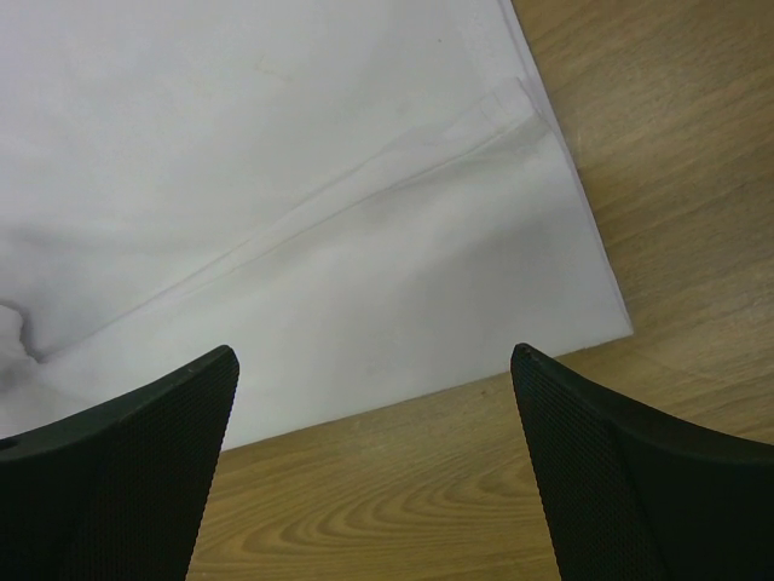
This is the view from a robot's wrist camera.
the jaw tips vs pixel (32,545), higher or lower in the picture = higher
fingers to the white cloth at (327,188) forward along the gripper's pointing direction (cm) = 11
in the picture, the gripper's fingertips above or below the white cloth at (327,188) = below
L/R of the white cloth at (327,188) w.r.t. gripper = left
